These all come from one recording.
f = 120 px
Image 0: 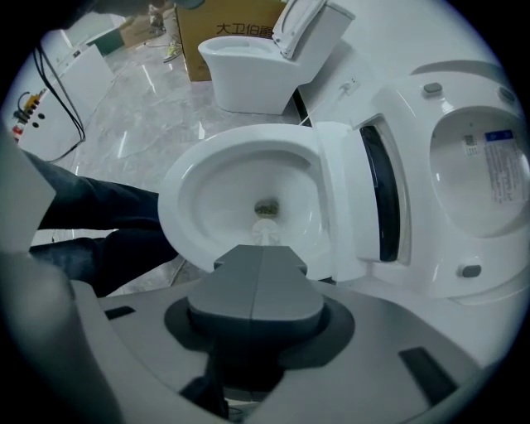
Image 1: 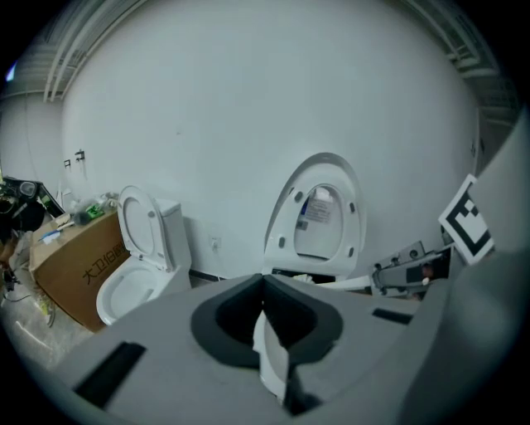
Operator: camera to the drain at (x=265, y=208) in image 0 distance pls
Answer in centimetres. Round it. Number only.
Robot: 52
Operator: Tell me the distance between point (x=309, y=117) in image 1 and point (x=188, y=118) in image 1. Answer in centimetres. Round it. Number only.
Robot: 56
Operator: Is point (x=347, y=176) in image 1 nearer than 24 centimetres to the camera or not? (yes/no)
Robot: No
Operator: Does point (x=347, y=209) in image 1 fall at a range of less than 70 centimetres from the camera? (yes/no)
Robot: Yes
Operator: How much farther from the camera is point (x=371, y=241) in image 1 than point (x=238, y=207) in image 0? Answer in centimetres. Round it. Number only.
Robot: 22
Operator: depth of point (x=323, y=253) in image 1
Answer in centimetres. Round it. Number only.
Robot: 54
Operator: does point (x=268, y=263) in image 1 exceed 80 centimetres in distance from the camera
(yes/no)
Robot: No
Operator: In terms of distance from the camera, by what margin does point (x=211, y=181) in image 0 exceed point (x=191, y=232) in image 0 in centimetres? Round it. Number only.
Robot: 8
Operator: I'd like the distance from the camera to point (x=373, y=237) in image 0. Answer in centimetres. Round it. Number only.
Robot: 21
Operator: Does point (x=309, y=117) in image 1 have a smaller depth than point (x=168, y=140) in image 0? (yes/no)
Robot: Yes
